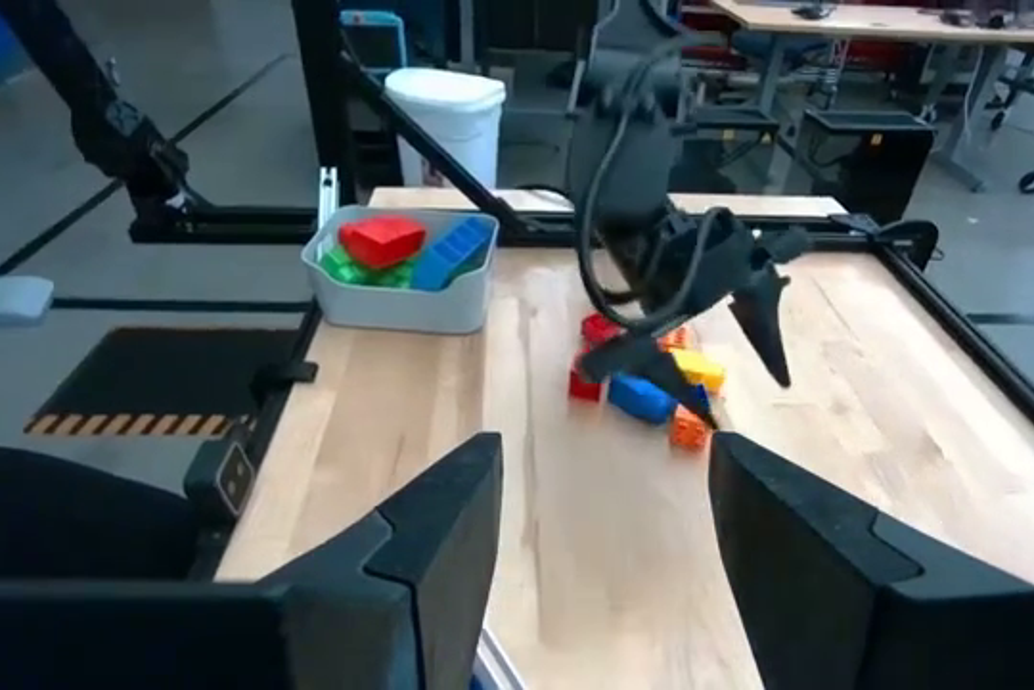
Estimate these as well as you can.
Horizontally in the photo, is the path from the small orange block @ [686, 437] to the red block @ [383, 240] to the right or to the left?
left
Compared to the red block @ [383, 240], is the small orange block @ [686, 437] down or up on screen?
down
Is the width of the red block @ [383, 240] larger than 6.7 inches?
No
